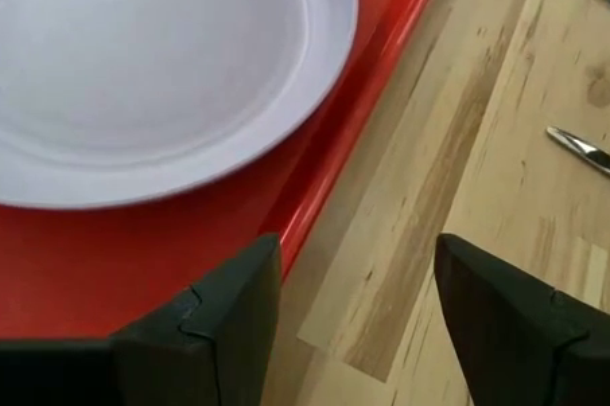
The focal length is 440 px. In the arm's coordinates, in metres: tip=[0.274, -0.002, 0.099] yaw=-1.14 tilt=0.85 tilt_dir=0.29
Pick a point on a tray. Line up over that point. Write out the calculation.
Tray: pixel (8, 273)
Going straight down, the gripper lands at: (312, 327)
Error right in the image ~ -0.132 m
Error up in the image ~ 0.018 m
Image right, in the arm's axes = (cos(yaw), sin(yaw)) = (cos(-1.14), sin(-1.14)) = (0.418, -0.909)
Image up, in the arm's axes = (-sin(yaw), cos(yaw)) = (0.909, 0.418)
Move = error right * image right + error up * image up = -0.132 * (0.418, -0.909) + 0.018 * (0.909, 0.418) = (-0.039, 0.128) m
Target = tip + move = (0.274, -0.002) + (-0.039, 0.128) = (0.235, 0.126) m
Length of the move = sqrt((-0.039)**2 + 0.128**2) = 0.134 m
Lined up already (within 0.02 m)? 0.134 >= 0.02, so no
